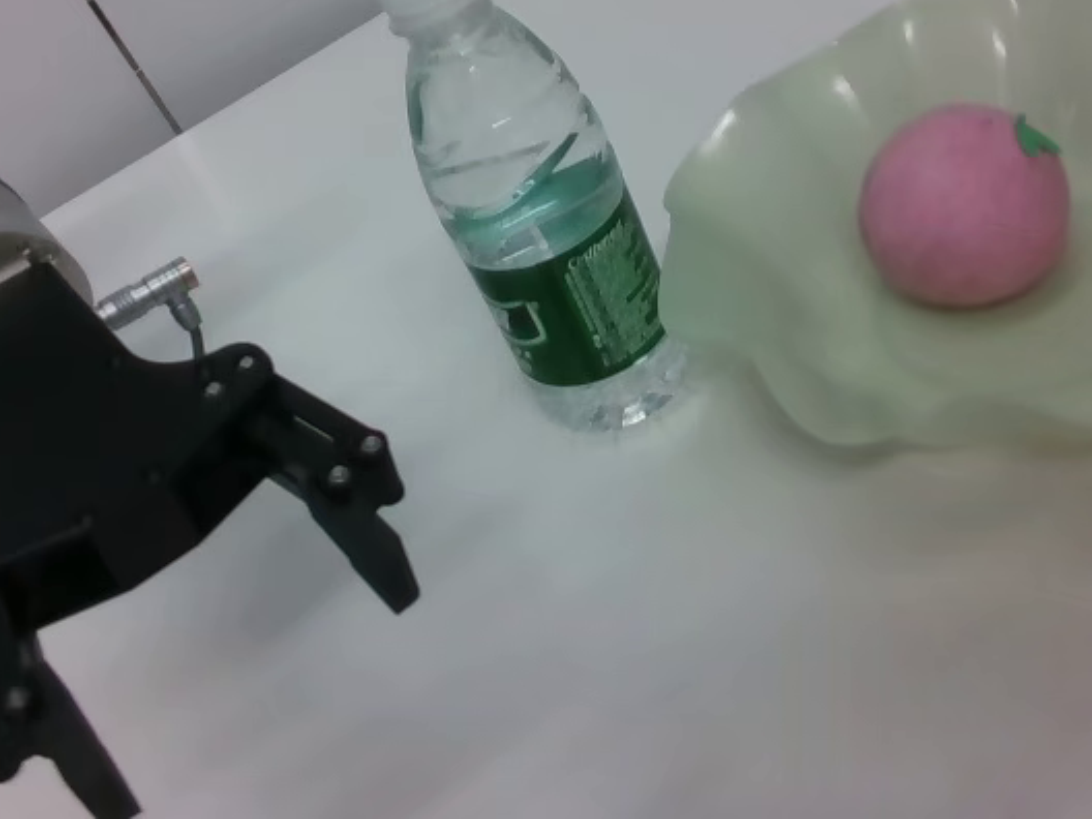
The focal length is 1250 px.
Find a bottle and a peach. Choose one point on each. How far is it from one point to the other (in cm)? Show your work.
Bottle: at (540, 240), depth ≈ 38.3 cm
Peach: at (966, 209), depth ≈ 38.0 cm
Offset across the image ≈ 12.9 cm
Depth offset = 38.3 - 38.0 = 0.3 cm
Total distance = √(offset across the image² + depth offset²) = √(12.9² + 0.3²) = 12.9 cm
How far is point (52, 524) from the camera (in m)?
0.254
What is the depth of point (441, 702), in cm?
38.2
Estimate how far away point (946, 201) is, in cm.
38.3
